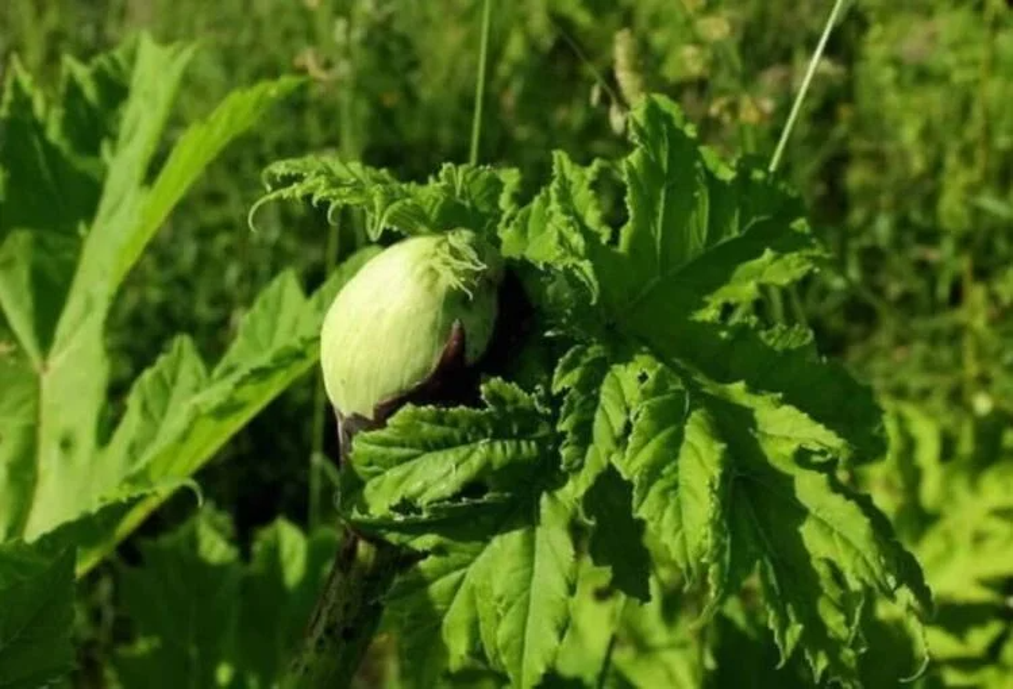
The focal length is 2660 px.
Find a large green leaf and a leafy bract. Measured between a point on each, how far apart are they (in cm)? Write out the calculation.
Large green leaf: at (715, 389), depth ≈ 86.0 cm
Leafy bract: at (396, 196), depth ≈ 82.7 cm
Offset in the image plane ≈ 11.8 cm
Depth offset = 86.0 - 82.7 = 3.3 cm
Distance = sqrt(offset in the image plane^2 + depth offset^2) = sqrt(11.8^2 + 3.3^2) = 12.3 cm
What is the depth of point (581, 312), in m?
0.838
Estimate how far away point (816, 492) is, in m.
0.846
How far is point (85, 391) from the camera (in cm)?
109.1
